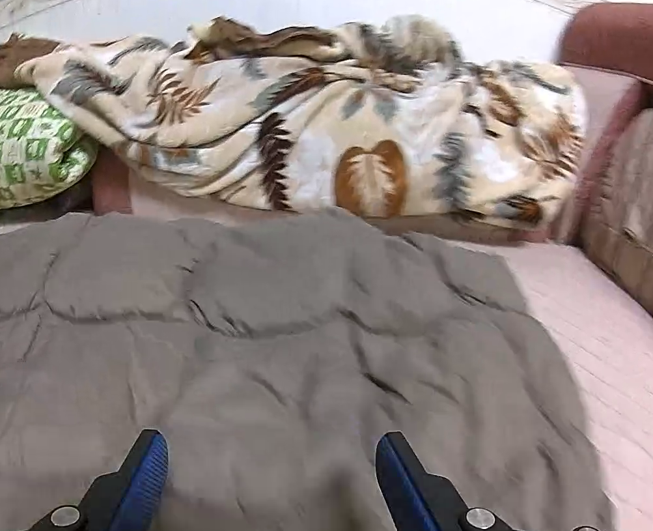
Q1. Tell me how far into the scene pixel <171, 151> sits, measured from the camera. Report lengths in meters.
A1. 0.543

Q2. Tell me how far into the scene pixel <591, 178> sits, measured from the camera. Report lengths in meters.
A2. 0.605

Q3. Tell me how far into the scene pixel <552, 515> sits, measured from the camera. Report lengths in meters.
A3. 0.127

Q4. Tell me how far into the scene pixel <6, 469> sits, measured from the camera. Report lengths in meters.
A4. 0.110

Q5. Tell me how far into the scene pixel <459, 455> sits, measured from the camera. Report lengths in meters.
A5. 0.154

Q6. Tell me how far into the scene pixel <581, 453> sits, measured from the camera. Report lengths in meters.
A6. 0.152

